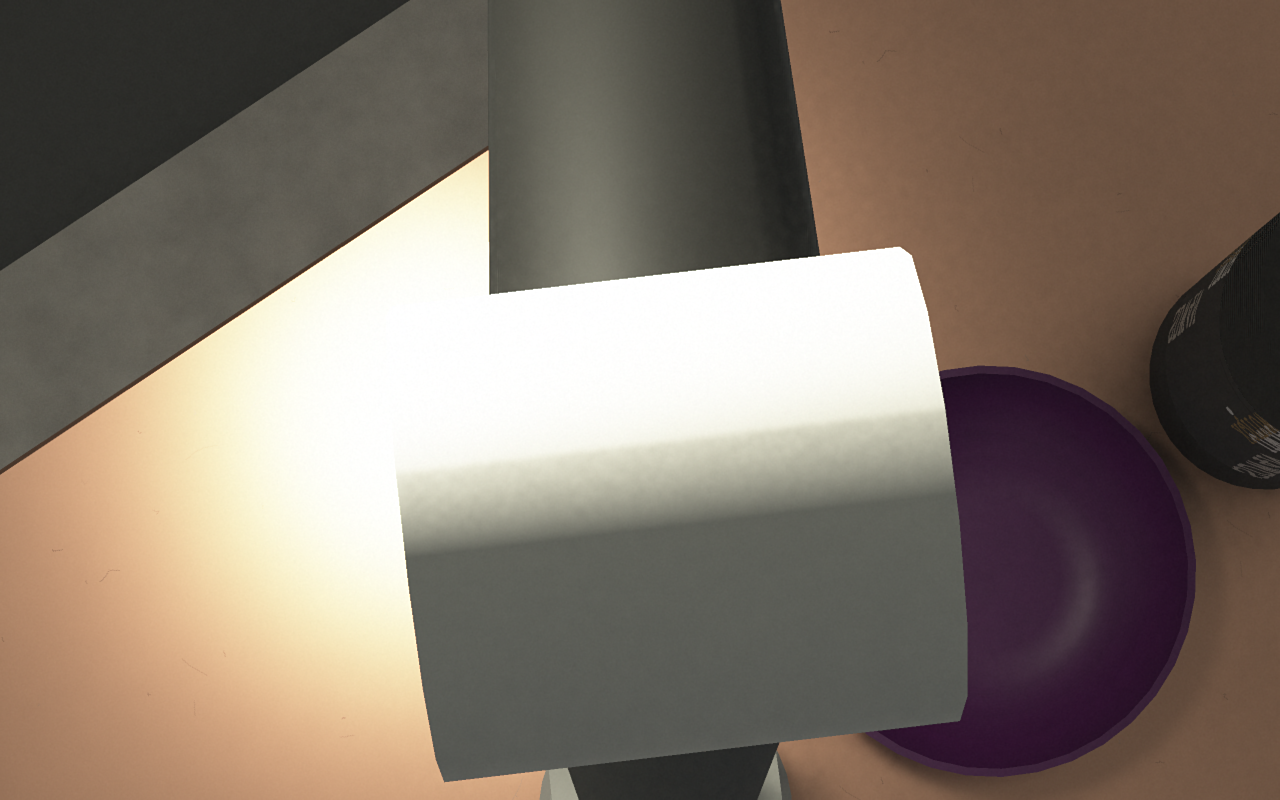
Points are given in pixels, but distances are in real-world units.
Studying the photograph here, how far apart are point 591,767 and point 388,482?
0.590 meters

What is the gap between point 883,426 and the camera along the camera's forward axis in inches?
18.49

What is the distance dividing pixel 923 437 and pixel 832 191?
83.5 centimetres

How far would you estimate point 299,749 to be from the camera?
1.276 m

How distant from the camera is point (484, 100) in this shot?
2047mm

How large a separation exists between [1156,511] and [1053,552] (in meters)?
0.044

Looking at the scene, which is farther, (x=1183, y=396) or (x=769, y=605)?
(x=1183, y=396)

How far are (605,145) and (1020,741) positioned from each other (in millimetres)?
751

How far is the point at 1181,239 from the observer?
1298 millimetres

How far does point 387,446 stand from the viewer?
1.289 m

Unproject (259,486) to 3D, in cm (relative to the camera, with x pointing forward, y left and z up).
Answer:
(128.7, 14.6, -3.3)

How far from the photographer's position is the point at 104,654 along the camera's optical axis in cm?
128.0

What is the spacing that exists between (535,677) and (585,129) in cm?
11.2

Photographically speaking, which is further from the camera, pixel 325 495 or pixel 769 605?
pixel 325 495

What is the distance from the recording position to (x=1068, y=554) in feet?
4.202

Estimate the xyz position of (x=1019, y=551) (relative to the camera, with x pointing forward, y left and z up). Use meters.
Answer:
(1.281, -0.145, -0.058)

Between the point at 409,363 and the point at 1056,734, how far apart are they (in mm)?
809

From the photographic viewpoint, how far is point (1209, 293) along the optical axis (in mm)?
1173

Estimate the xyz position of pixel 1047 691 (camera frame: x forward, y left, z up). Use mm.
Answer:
(1270, -155, -111)

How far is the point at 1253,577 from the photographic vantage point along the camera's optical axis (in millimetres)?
1284
